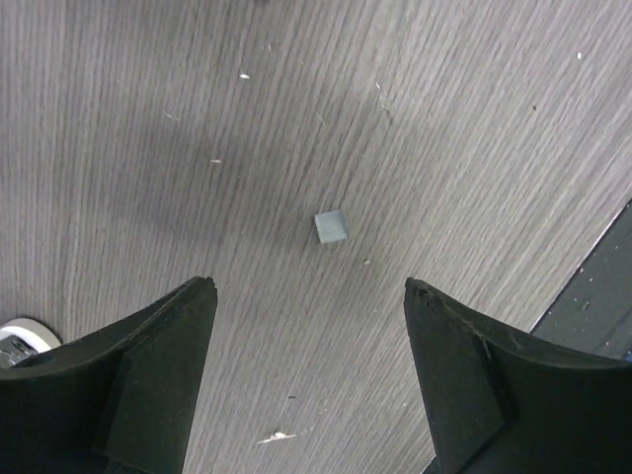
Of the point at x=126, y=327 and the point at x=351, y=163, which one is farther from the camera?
the point at x=351, y=163
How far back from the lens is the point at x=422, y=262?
180 millimeters
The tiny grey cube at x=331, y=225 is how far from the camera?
170 millimeters
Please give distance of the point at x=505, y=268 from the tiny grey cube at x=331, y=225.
86 millimeters
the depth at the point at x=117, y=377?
75 millimeters
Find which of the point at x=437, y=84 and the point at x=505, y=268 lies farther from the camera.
the point at x=505, y=268
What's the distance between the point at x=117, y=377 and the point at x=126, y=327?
22 millimeters
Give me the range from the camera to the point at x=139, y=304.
185 millimeters
